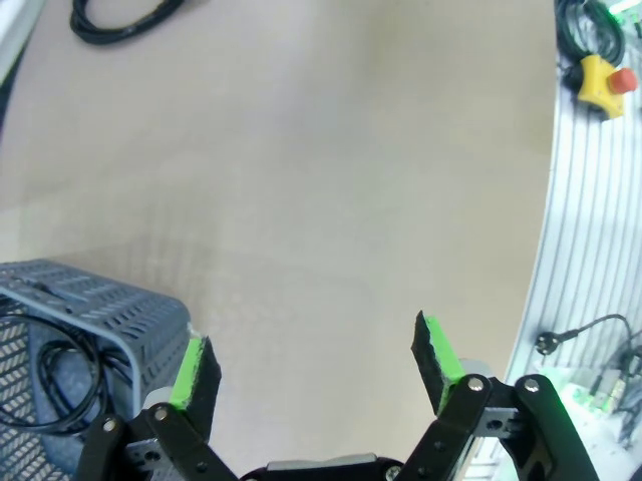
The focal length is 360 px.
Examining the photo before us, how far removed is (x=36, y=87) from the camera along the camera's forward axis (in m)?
0.286

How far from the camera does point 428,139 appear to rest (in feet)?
0.986

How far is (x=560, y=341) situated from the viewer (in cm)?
43.3

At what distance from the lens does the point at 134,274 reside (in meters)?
0.308

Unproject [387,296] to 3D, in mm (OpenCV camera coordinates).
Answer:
(56, 44, 313)

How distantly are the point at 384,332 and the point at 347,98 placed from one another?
0.208 m

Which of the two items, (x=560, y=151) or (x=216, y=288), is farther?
(x=560, y=151)

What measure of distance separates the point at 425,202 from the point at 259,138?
153 mm

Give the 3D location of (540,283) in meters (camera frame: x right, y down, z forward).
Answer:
(0.315, 0.054, 0.462)

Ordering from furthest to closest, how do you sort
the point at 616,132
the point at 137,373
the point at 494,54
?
the point at 616,132 → the point at 494,54 → the point at 137,373

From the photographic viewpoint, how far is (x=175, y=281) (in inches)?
12.17

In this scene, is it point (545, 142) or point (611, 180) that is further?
point (611, 180)

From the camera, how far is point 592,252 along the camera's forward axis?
1.506 feet

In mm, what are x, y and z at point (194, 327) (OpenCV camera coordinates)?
(-118, 74, 314)

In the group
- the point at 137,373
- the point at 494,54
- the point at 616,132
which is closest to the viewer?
the point at 137,373

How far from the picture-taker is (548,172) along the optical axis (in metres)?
0.305

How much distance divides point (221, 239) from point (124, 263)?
100 millimetres

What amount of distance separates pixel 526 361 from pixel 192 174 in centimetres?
51.5

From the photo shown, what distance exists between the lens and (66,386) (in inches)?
12.40

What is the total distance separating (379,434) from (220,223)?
0.832 feet

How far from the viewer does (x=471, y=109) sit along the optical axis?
11.73 inches

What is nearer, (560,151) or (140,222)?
(140,222)

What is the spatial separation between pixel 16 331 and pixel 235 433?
0.872 ft
